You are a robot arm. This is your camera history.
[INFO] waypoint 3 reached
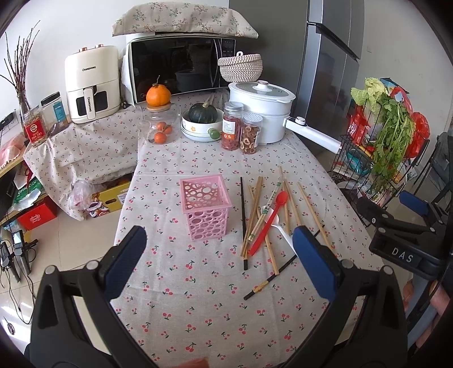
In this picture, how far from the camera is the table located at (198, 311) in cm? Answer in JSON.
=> {"result_cm": 21.4}
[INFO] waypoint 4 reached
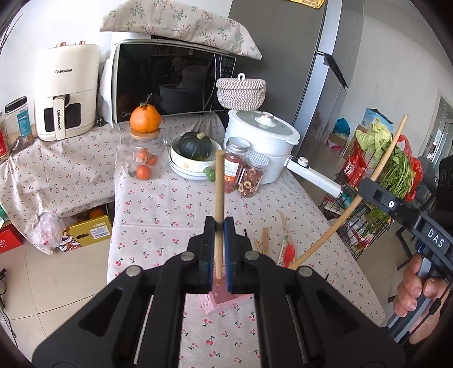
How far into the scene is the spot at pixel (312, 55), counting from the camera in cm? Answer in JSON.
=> {"result_cm": 48.8}
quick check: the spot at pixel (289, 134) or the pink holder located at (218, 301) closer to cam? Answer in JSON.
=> {"result": "pink holder located at (218, 301)"}
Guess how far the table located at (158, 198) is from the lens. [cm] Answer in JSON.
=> {"result_cm": 41.0}
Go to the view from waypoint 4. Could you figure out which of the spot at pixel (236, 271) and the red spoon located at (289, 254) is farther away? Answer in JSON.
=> {"result": "red spoon located at (289, 254)"}
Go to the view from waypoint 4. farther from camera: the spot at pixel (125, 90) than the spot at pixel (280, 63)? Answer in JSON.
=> {"result": false}
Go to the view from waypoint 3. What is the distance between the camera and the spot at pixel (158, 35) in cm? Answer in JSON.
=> {"result_cm": 42.2}
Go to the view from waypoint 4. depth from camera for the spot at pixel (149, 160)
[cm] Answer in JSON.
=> {"result_cm": 47.9}
